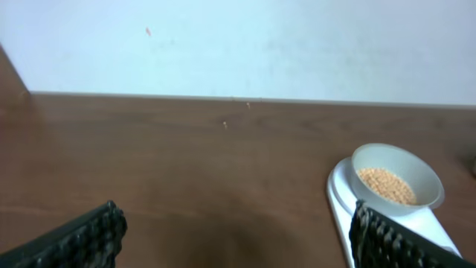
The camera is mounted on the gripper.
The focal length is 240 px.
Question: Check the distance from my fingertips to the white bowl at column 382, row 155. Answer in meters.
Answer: 0.381 m.

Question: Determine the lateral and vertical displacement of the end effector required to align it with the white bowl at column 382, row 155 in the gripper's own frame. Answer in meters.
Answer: It's 0.235 m right and 0.133 m down.

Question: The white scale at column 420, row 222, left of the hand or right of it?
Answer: Going by the photo, right.

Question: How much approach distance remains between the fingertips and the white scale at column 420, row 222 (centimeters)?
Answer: Around 18.8 cm to go.

